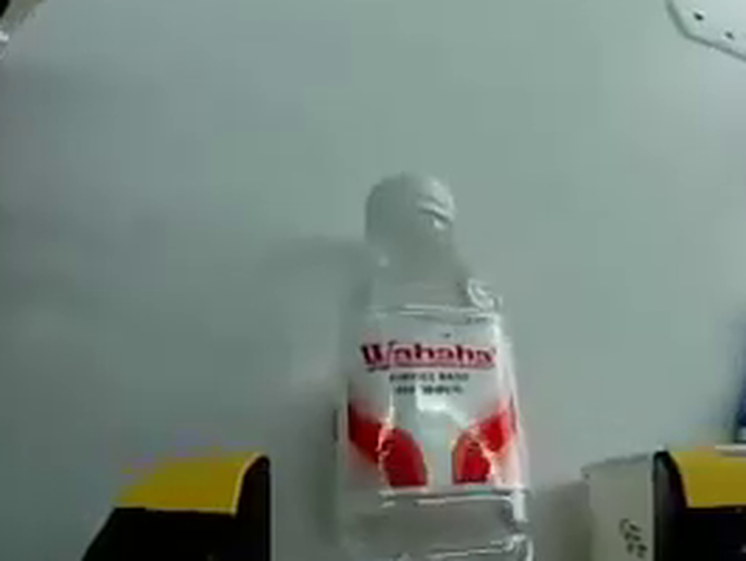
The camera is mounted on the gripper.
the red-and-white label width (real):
4.4 centimeters
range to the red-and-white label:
14.7 centimeters
